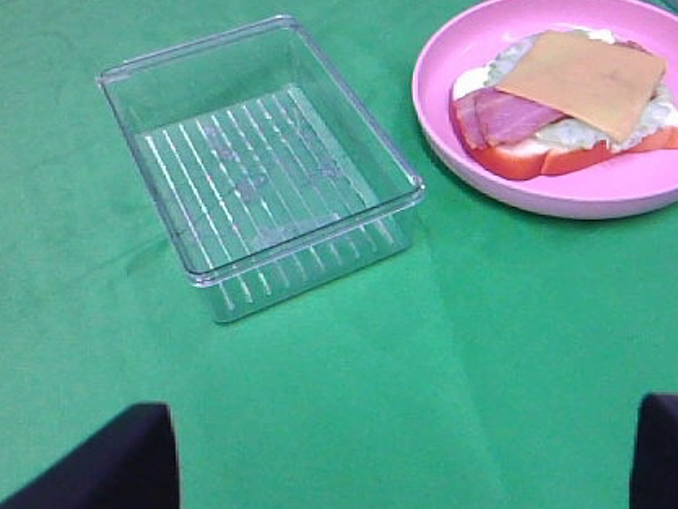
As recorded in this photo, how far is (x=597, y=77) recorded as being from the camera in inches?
19.76

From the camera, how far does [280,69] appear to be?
1.838 ft

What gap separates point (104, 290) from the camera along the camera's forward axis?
46.3 cm

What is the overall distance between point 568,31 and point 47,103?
14.30 inches

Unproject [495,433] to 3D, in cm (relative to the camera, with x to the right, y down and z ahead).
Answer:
(7.6, 8.7, 38.6)

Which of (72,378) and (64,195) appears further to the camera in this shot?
(64,195)

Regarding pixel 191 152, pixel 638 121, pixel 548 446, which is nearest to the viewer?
pixel 548 446

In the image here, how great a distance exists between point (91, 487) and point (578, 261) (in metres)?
0.393

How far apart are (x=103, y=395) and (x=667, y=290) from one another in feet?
0.999

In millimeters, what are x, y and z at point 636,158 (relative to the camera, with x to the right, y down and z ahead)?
(187, -61, 494)

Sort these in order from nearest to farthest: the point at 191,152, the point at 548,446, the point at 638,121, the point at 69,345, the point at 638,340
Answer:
1. the point at 548,446
2. the point at 638,340
3. the point at 69,345
4. the point at 638,121
5. the point at 191,152

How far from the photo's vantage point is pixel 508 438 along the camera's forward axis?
385 mm

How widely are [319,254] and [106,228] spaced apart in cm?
13.8

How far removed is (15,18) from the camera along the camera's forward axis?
2.110ft

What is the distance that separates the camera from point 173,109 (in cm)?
54.5

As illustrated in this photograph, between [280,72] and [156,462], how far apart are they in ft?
1.562

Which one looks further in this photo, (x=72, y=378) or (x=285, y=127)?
(x=285, y=127)

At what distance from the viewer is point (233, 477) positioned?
38.4cm

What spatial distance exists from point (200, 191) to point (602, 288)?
9.79 inches

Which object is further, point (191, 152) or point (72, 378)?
point (191, 152)

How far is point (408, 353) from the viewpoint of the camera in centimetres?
41.9

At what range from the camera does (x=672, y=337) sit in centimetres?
41.3

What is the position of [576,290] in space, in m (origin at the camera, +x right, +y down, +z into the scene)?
(0.132, 0.020, 0.437)
